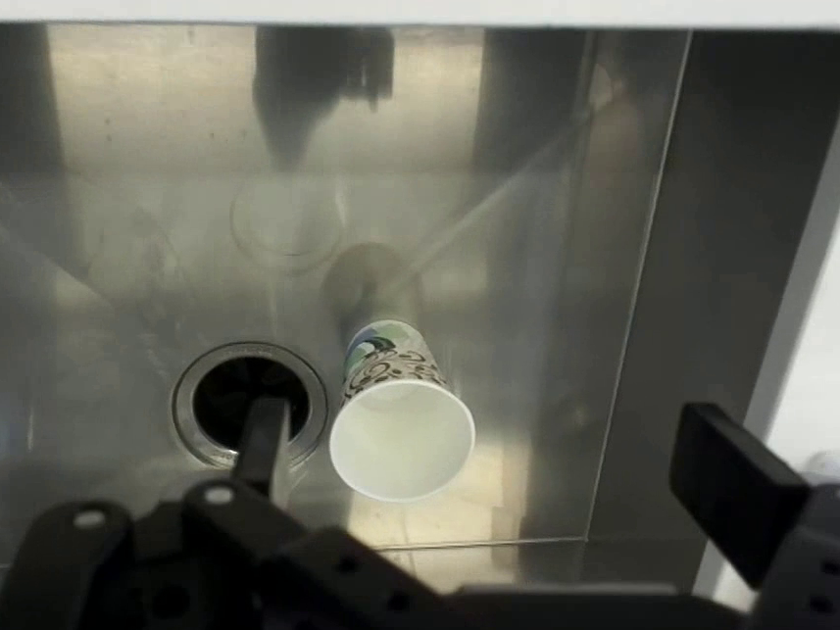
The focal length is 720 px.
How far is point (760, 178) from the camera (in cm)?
37.6
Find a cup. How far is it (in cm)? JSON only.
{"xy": [403, 446], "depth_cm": 44.9}
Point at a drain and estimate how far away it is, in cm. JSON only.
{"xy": [241, 377], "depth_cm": 56.0}
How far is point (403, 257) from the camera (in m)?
0.497
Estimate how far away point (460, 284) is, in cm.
50.8
